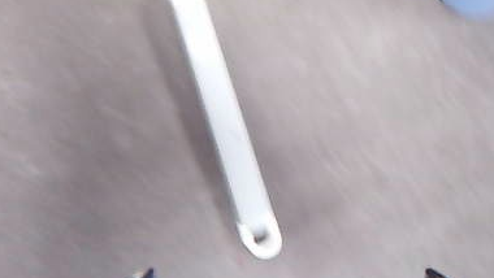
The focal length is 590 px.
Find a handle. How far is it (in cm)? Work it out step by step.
Location: (259, 233)
Opposite edges: (208, 121), (240, 111)
Span in pixels = sqrt((240 - 208)^2 + (121 - 111)^2) = 34 px
Physical span: about 2.0 cm
Distance = focal length * physical span / span in pixels = 590 * 2.0 / 34 = 34.7 cm
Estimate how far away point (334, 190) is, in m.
0.337
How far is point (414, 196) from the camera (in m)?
0.342
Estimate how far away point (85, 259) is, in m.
0.306
